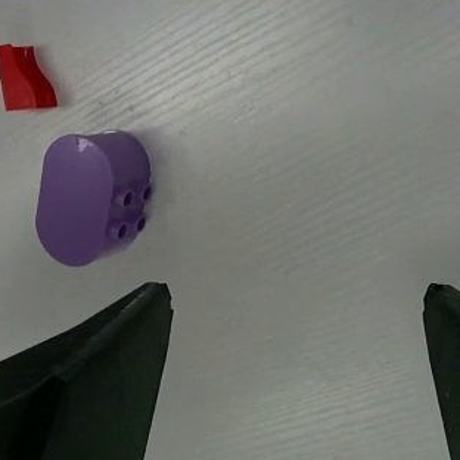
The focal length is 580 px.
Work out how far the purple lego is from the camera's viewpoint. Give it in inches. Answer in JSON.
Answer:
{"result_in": 10.2}
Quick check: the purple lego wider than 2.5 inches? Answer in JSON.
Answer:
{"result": false}
